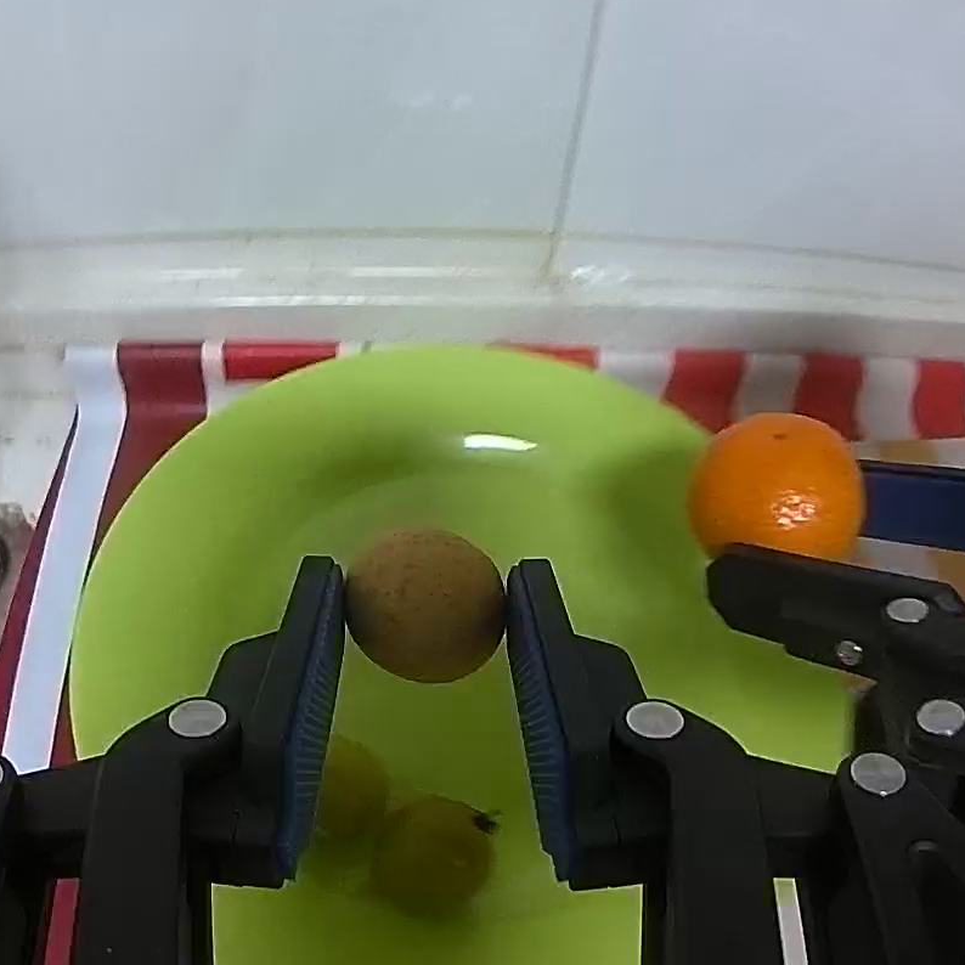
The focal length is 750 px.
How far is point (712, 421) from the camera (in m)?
0.282
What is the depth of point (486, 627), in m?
0.113
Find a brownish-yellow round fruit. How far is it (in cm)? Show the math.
Pixel: (422, 593)
Opposite edges: (425, 529), (425, 682)
Span in the image = 682 − 529 = 153 px
Physical span ≈ 2.5 cm
Distance = focal length × physical span ÷ span in the image = 750 × 2.5 ÷ 153 = 12.3 cm
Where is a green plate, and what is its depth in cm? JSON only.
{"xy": [530, 456], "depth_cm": 24.6}
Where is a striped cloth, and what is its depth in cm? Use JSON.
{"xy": [139, 395], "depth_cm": 26.0}
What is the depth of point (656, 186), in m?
0.250
